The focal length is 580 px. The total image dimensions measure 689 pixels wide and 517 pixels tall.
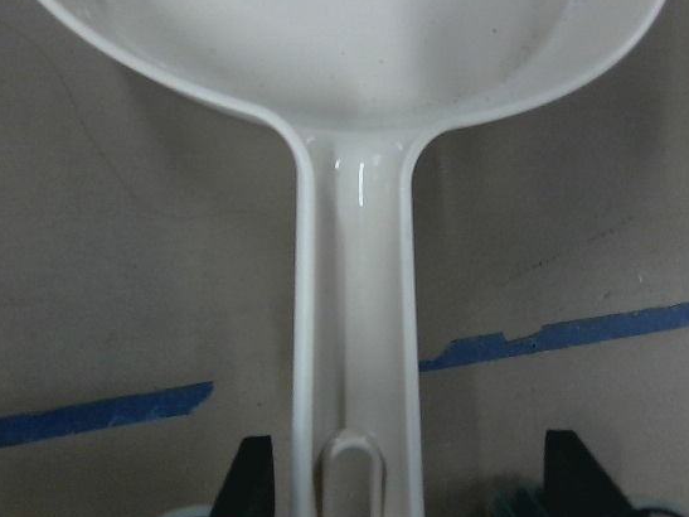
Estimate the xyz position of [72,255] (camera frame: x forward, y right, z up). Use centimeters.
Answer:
(20.6, -9.5, 0.1)

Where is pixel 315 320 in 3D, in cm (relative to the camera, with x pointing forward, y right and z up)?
(14.0, -0.7, -1.5)

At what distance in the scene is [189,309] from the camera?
21.1 centimetres

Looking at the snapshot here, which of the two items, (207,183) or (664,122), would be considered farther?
(664,122)

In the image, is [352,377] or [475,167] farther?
[475,167]

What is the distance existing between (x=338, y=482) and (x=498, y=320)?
10.8 centimetres

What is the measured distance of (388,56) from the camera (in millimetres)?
217

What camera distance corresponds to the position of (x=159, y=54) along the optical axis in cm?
20.4

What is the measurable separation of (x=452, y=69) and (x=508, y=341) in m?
0.106

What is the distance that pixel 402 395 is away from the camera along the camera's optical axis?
0.140 m

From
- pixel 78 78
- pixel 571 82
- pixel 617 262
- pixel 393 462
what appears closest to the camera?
pixel 393 462

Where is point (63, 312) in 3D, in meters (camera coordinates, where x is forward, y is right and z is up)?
(0.206, -0.097, -0.019)

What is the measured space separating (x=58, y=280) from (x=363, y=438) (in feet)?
0.418

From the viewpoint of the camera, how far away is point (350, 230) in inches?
5.73

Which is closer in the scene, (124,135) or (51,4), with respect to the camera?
(51,4)

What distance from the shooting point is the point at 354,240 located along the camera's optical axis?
14.6 centimetres

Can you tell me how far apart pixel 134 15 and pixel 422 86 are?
105mm

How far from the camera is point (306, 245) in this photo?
0.469 feet

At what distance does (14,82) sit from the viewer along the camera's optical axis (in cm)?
20.3

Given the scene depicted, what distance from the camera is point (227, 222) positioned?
0.212m

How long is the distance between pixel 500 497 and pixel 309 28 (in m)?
0.191

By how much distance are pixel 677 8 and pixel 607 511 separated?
209mm

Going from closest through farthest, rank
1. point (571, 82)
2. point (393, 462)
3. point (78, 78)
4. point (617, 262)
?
point (393, 462), point (571, 82), point (78, 78), point (617, 262)
